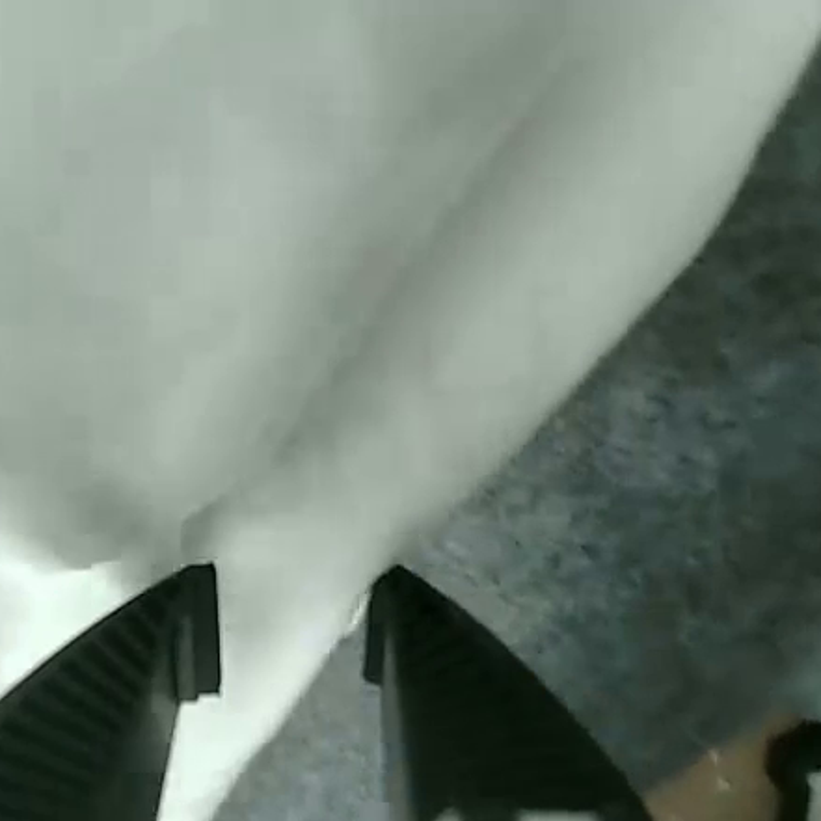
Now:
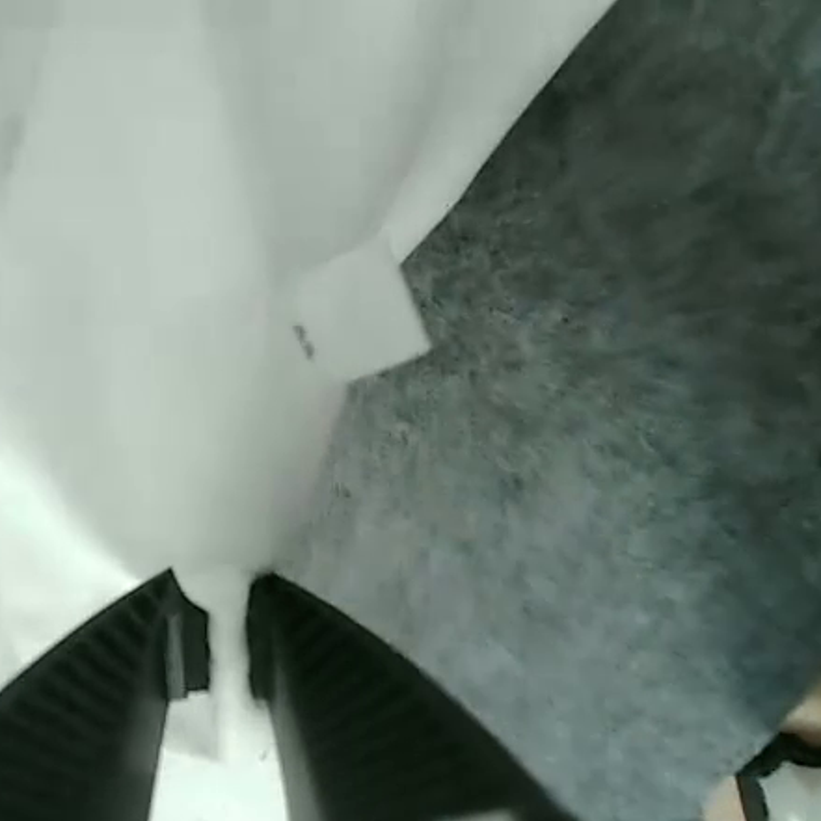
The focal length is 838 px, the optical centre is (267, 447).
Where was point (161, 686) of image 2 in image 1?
on the gripper
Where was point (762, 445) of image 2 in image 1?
[658, 434]
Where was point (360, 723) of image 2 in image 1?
on the gripper
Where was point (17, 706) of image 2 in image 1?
on the gripper
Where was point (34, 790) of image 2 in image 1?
on the gripper
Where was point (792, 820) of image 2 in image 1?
out of view
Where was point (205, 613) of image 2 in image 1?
moved
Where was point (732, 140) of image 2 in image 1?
out of view
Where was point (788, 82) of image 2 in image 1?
out of view
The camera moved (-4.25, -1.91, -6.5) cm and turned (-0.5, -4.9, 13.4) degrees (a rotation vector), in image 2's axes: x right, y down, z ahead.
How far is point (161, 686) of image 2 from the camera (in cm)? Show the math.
In image 1: it moves with the camera, so can't triangulate
Depth by eye ~ 11.1 cm
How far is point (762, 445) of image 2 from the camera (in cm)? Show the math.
In image 1: (658, 434)
Lens distortion: small
Without the rotation = (658, 434) rotated by (0.5, 4.9, -13.4) degrees = (733, 323)
Shift in y = 323 - 445 = -122 px
Pixels from centre = 323 - 447 = -124 px
Depth = (focal length * move down - pixels from centre * move ahead) / shift = (838 * (-1.91) - (-124) * (-6.5)) / (-122) = (-1600.58 - 806) / (-122) = -2406.58 / (-122) = 19.7 cm
